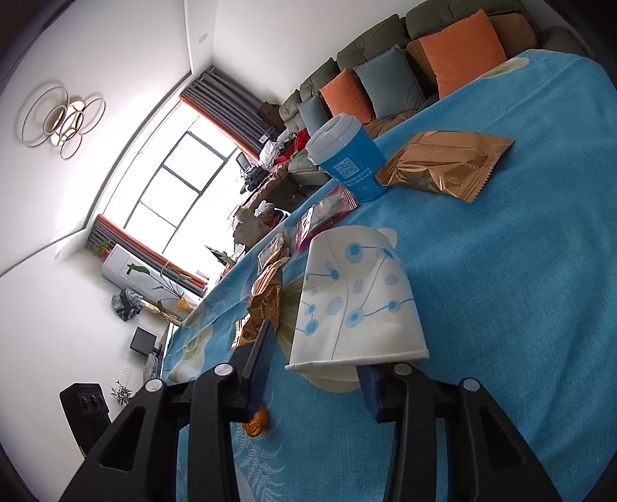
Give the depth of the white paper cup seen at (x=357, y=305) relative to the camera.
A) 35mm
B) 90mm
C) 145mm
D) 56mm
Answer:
B
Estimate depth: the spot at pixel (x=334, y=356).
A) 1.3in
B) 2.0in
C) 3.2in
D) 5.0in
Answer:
C
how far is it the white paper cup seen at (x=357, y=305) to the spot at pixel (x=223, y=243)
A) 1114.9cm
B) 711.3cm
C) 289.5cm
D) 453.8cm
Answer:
D
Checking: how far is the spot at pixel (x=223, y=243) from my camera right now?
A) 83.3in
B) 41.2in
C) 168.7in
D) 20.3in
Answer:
C
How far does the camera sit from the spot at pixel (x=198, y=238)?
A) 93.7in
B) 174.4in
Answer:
B
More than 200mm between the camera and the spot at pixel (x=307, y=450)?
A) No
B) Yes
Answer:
A
